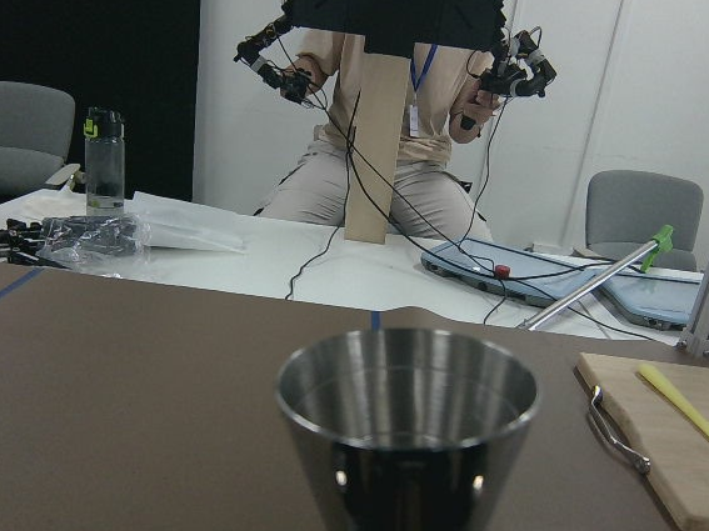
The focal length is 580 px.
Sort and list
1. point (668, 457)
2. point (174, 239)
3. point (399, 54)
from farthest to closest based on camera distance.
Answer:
point (399, 54)
point (174, 239)
point (668, 457)

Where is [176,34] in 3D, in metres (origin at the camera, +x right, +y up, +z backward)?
(-0.690, 0.899, -2.244)

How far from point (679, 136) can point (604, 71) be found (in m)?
0.46

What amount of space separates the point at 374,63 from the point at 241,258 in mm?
475

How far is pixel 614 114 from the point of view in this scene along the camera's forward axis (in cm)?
247.5

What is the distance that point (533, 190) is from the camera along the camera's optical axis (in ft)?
8.51

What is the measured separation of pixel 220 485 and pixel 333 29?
0.98 metres

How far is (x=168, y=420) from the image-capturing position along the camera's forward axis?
449 millimetres

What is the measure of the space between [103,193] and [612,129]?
216.1 centimetres

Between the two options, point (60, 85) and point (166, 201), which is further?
point (60, 85)

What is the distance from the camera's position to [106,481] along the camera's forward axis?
381 millimetres

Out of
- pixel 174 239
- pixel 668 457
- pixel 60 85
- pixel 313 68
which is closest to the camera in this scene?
pixel 668 457

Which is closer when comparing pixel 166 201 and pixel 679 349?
pixel 679 349

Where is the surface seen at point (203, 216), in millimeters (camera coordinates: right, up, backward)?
(-299, 96, -1146)

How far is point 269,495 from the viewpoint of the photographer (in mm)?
389

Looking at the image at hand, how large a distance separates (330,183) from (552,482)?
1214 millimetres

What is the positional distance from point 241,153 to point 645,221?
161.9 cm

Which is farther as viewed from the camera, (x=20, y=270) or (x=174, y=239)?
(x=174, y=239)

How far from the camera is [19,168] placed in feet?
7.17

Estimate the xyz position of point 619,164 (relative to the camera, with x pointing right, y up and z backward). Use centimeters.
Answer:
(116.6, 44.6, -255.5)

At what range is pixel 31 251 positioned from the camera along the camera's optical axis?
34.90 inches

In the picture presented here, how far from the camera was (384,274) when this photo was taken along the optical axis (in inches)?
43.83

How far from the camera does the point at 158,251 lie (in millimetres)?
1076
